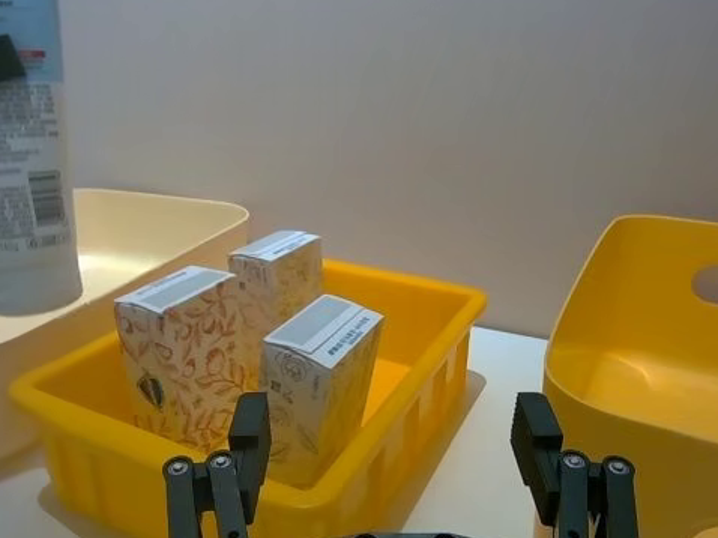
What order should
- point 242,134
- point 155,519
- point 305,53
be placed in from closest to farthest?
point 155,519, point 305,53, point 242,134

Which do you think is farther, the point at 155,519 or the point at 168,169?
the point at 168,169

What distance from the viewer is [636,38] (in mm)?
409

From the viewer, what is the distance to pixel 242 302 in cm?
38.2

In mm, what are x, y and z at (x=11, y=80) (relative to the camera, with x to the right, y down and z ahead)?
(-161, -87, 274)

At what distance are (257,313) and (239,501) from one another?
0.808 ft

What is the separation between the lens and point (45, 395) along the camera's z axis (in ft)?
0.91

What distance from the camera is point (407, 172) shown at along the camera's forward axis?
0.50 m

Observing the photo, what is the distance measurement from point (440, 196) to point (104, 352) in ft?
0.96

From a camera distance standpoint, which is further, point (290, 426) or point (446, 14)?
point (446, 14)

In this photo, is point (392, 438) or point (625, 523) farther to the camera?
point (392, 438)

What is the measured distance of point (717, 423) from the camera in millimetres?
395

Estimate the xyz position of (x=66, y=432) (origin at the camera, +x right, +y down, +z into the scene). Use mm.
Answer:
(-129, 72, 256)

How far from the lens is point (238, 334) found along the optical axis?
0.35 m

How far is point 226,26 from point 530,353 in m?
0.38

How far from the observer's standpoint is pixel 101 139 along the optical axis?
2.061 ft

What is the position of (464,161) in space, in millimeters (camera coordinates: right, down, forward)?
(85, -87, 482)

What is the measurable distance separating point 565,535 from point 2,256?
0.30 metres

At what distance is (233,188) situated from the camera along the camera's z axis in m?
0.58

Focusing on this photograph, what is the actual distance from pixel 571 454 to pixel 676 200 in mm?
347

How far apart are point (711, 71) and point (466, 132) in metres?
0.17

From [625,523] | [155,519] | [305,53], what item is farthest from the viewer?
[305,53]

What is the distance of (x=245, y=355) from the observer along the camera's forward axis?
395 mm
